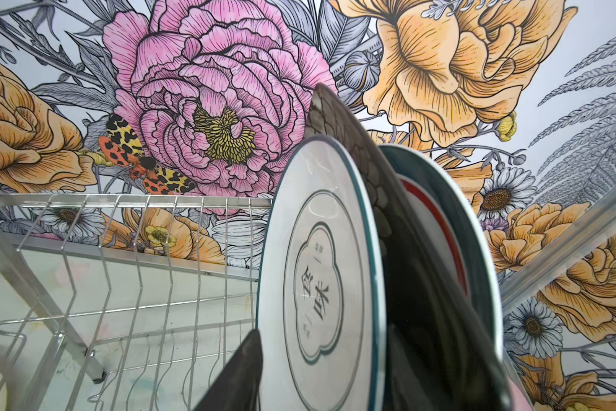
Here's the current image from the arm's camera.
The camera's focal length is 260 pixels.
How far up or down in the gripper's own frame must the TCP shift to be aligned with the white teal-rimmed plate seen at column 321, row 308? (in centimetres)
Down by 2.7 cm.
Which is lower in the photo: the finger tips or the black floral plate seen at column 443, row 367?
The black floral plate seen at column 443, row 367.
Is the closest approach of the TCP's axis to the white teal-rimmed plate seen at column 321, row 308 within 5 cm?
Yes.
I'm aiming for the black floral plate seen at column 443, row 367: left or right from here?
Right.
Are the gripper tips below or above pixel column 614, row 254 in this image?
Below.
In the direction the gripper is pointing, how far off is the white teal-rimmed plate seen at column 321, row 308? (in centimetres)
~3.8 cm.
